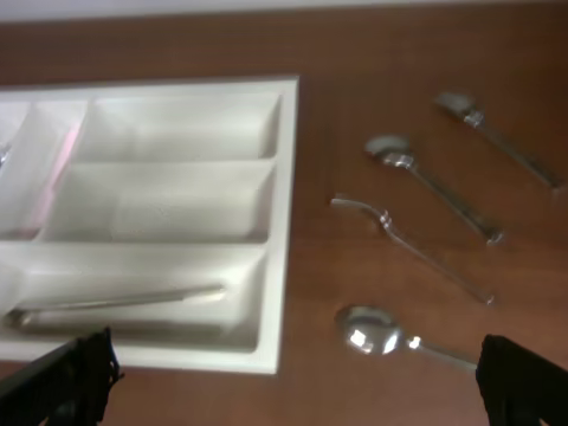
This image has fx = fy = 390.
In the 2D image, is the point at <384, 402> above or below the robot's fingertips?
below

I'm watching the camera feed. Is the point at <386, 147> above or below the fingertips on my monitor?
above

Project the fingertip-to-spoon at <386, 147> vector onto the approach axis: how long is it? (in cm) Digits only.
38.2

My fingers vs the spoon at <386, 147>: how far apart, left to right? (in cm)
11.0 right

